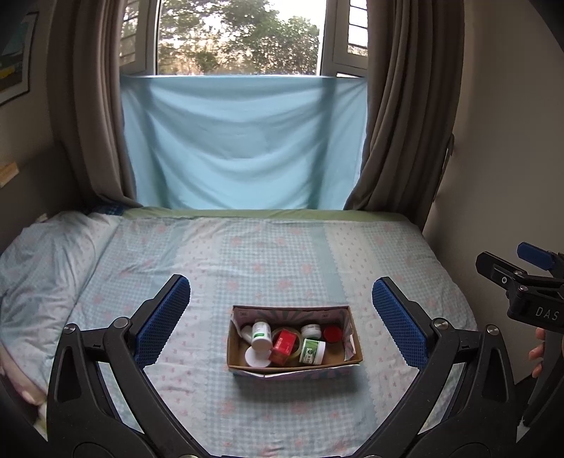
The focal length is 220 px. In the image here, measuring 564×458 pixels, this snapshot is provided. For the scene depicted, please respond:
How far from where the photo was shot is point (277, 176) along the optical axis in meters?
1.142

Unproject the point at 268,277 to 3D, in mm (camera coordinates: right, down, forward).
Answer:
(-44, 209, 714)

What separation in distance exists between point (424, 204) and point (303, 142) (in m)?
0.739

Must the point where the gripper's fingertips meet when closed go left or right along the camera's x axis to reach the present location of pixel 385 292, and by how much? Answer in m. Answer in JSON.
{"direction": "right", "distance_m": 0.048}

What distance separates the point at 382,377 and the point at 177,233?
91.4 cm

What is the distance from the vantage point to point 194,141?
0.998 metres

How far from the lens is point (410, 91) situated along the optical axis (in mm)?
677

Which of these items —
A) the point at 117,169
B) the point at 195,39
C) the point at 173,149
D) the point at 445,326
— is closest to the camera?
the point at 445,326

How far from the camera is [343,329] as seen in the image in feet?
1.788

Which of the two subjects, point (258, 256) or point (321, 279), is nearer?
point (321, 279)

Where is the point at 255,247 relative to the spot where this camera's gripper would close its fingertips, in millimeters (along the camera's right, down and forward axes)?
(-102, 84, 692)

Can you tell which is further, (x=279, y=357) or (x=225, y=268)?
(x=225, y=268)

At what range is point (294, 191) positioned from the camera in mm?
1219

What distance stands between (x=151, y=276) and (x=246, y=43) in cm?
108.1

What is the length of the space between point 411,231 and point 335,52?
37.52 inches

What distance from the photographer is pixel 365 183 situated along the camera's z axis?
1004mm

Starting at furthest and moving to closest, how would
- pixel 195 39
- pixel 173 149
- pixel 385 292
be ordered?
pixel 173 149 → pixel 195 39 → pixel 385 292

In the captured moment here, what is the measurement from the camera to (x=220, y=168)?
1.091 m

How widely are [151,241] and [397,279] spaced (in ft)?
3.270

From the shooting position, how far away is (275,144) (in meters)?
1.046

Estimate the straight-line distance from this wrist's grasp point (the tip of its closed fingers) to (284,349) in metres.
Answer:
0.413

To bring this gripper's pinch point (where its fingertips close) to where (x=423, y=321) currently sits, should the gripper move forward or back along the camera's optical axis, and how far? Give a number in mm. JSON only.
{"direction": "back", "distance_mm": 68}

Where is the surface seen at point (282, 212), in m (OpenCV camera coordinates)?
(0.002, -0.017, 1.018)

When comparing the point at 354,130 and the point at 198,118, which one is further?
the point at 354,130

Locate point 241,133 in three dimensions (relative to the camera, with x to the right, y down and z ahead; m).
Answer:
(-0.199, -0.403, 1.000)

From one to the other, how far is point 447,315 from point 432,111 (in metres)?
0.889

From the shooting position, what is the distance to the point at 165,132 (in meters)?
0.955
